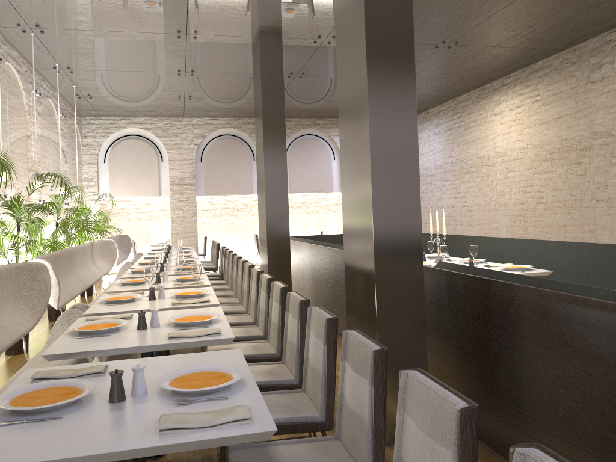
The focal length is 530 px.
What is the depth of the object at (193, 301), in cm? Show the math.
Edge pixels: (171, 302), (210, 300)
Physical span ≈ 28.7 cm
Span in the image = √((210 − 171)² + (302 − 300)²) = 39 px
Depth = focal length × physical span / span in the image = 530 × 28.7 / 39 = 390.0 cm
